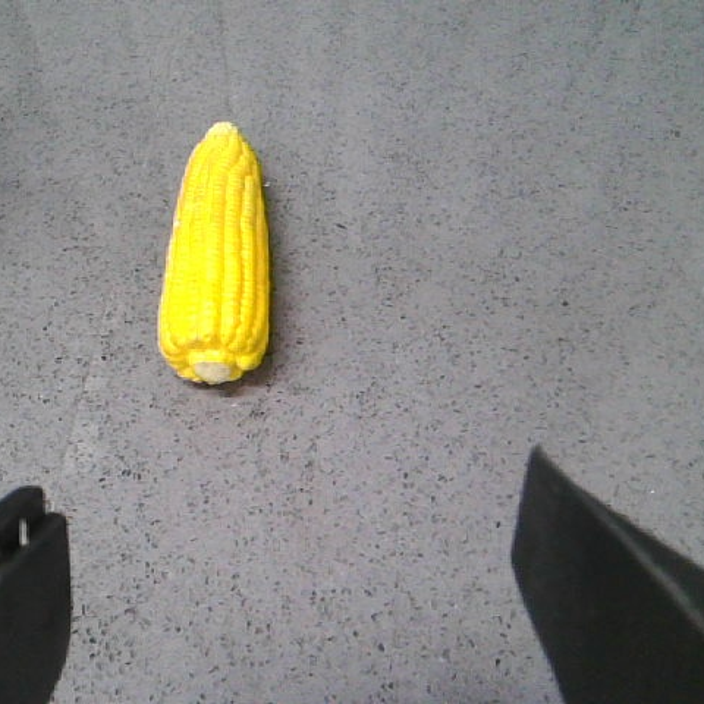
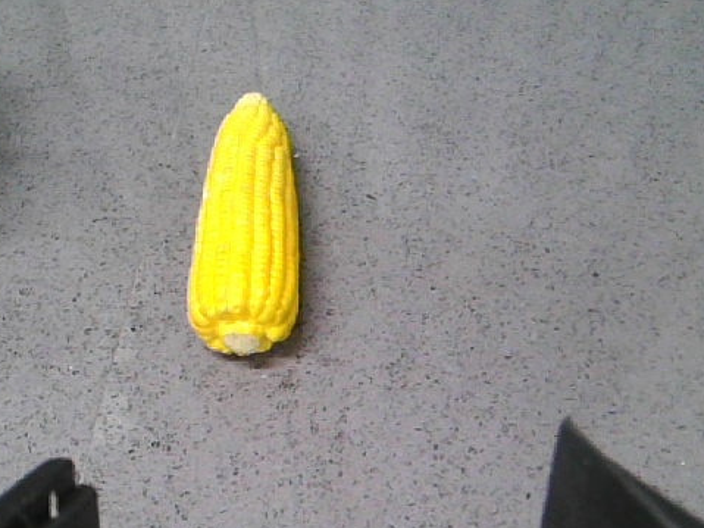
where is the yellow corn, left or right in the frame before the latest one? left
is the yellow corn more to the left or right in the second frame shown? left
